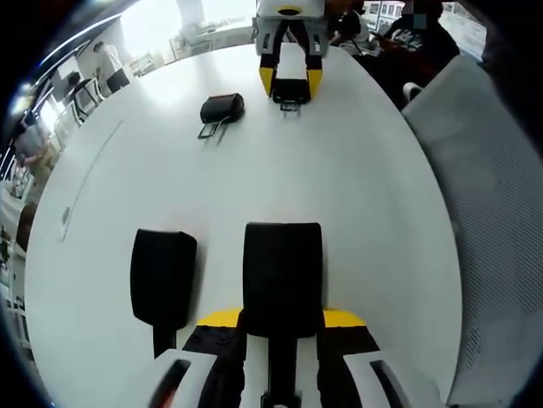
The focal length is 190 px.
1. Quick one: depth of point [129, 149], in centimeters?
21 cm
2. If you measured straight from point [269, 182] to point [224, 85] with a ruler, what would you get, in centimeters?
24 cm
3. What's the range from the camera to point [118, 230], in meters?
0.15 m
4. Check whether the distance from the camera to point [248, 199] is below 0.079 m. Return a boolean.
false
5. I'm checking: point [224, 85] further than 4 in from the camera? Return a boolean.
true
